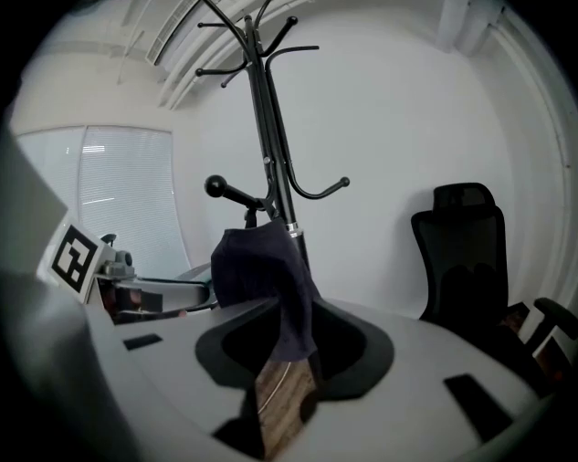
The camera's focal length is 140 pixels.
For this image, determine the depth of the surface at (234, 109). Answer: 101.8 cm
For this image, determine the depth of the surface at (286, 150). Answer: 22.2 cm
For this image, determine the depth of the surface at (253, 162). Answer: 102.4 cm
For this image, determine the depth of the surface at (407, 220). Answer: 61.8 cm
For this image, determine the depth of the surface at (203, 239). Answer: 155.5 cm
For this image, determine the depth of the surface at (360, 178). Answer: 70.1 cm
